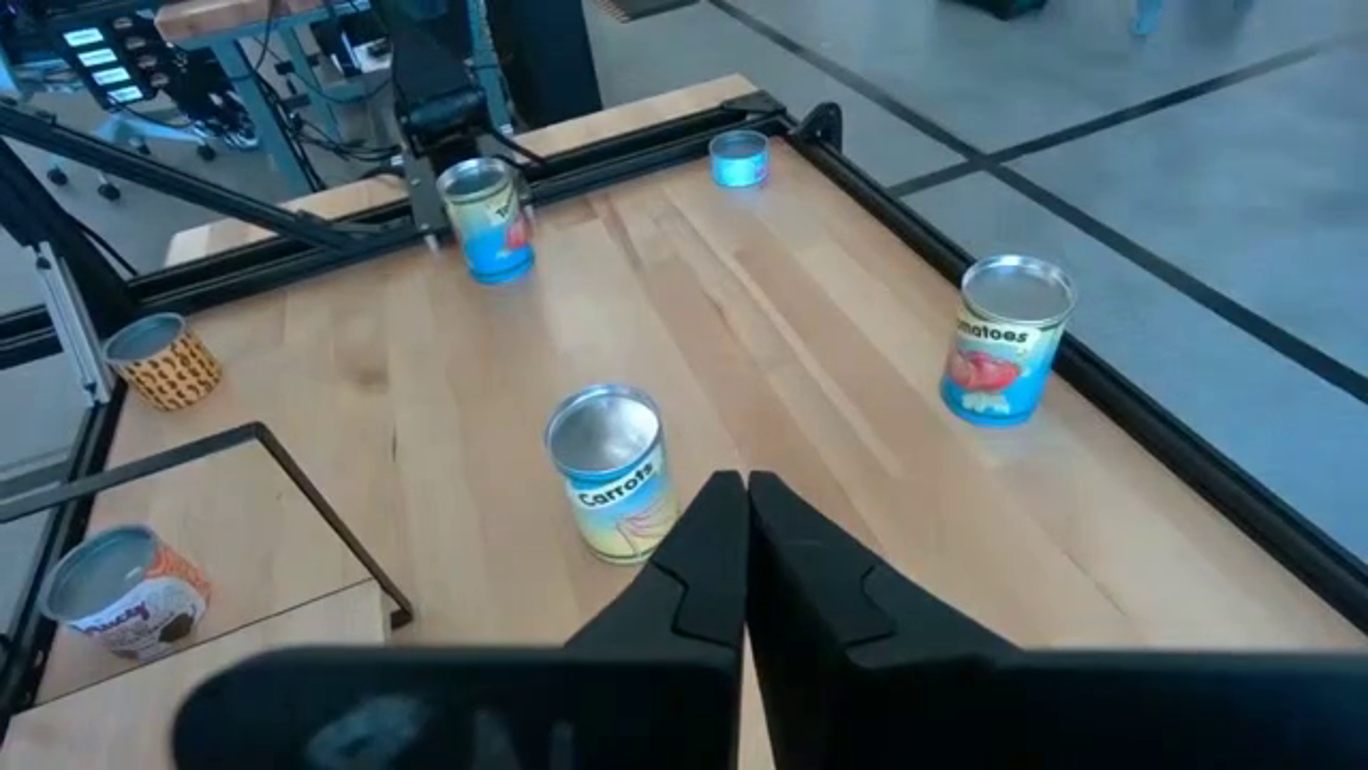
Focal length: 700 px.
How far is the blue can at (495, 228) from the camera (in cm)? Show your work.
Physical span: about 11.7 cm
Opposite edges: (471, 158), (514, 279)
Apparent span = sqrt((514 - 471)^2 + (279 - 158)^2) = 128 px
Distance from the camera = focal length * physical span / apparent span = 700 * 11.7 / 128 = 64.0 cm
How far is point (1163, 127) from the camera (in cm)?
235.7
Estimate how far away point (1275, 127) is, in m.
2.27
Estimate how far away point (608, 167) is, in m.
0.78
